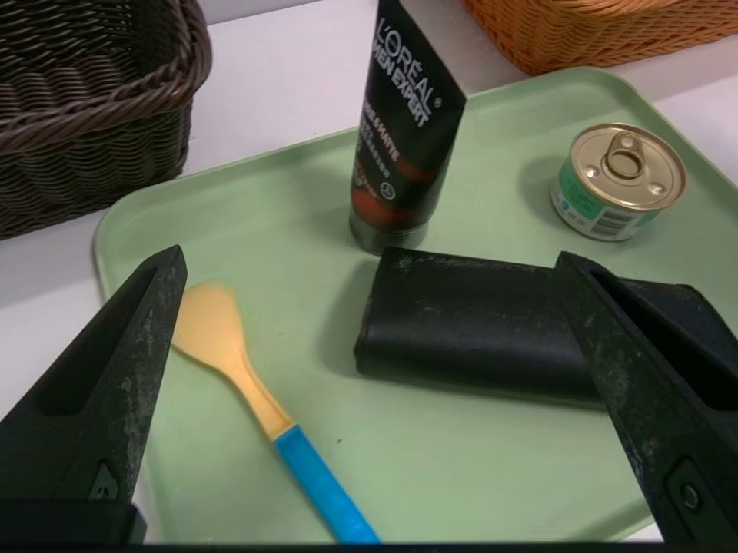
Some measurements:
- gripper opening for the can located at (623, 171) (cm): 6.1
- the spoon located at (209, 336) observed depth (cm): 25.7
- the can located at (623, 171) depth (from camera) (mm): 286
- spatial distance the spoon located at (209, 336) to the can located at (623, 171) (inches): 9.9
